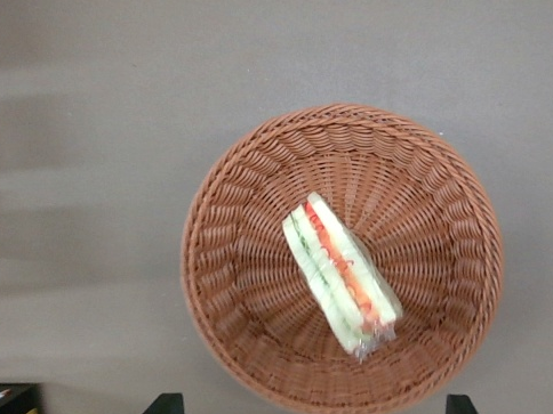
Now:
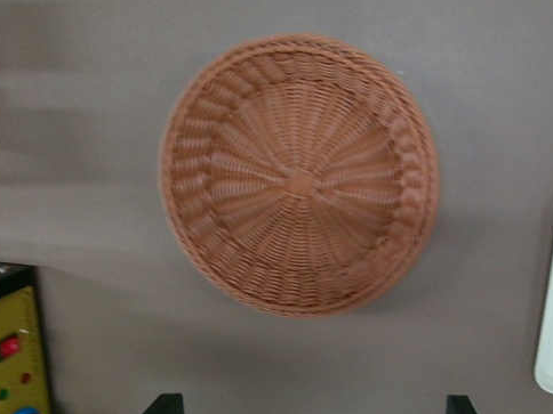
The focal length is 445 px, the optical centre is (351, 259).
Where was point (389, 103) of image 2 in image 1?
[436, 169]
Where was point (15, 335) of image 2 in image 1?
out of view
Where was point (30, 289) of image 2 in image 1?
[33, 412]
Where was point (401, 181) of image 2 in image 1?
[453, 251]
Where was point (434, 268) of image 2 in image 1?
[496, 342]
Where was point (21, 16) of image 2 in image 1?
[17, 113]
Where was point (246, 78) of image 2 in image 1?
[272, 156]
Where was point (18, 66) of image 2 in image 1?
[15, 166]
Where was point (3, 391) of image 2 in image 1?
out of view
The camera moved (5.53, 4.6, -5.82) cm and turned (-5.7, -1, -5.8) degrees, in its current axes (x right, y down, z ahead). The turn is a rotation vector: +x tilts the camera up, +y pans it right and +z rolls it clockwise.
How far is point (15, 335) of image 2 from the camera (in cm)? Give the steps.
In image 1: out of view, so can't triangulate
Depth by eye ≈ 54.0 cm
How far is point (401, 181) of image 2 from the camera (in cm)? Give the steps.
In image 1: (453, 251)
Lens distortion: small
With the camera's turn undone = (453, 251) rotated by (5.7, 1, 5.8) degrees = (464, 217)
Shift in x = 464 − 401 = 63 px
Pixels from centre = 464 − 351 = 113 px
Depth = (focal length × move right − pixels from centre × move ahead) / shift = (445 × 5.53 − 113 × (-5.82)) / 63 = (2460.85 − (-657.66)) / 63 = 3118.51 / 63 = 49.5 cm
